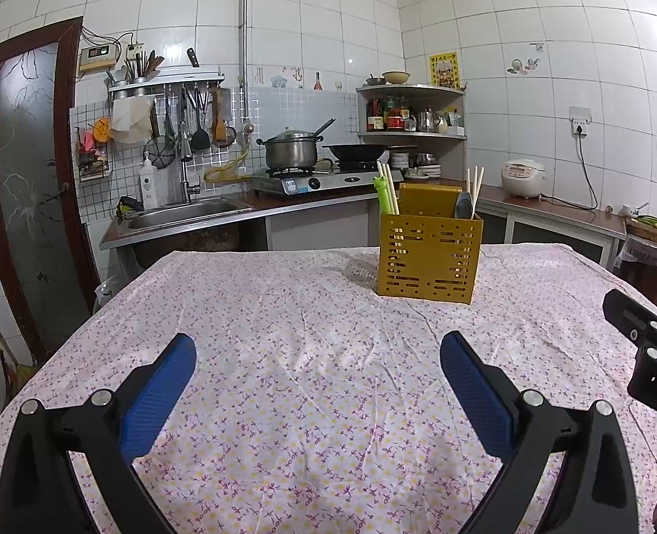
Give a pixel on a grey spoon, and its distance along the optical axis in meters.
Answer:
(463, 206), 0.437 meters

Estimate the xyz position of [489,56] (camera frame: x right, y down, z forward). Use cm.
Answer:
(107.4, -135.1, 136.9)

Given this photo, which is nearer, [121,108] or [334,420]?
[334,420]

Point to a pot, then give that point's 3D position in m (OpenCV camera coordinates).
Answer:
[292,153], at (-0.157, -0.506, 1.254)

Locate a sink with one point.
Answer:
[186, 213]

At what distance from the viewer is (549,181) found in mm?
1358

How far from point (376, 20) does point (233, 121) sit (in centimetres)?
144.5

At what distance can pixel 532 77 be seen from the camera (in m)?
1.201

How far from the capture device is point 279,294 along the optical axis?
0.458m

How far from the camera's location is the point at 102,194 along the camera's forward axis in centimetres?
113.3

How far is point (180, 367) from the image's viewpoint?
0.093m

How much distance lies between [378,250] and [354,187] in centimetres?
82.5

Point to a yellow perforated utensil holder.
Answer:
(430, 261)

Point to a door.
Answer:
(34,186)

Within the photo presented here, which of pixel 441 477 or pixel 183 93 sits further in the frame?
pixel 183 93

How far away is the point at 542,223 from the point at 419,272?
3.257 ft

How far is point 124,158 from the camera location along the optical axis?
1141 millimetres

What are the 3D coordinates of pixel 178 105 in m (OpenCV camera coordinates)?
(-0.734, -0.787, 1.169)

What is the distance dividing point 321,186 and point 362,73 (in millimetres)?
1163

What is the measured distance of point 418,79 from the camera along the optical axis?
1.891 metres

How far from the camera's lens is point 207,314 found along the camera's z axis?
40.1 cm

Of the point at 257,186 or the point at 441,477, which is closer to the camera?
the point at 441,477
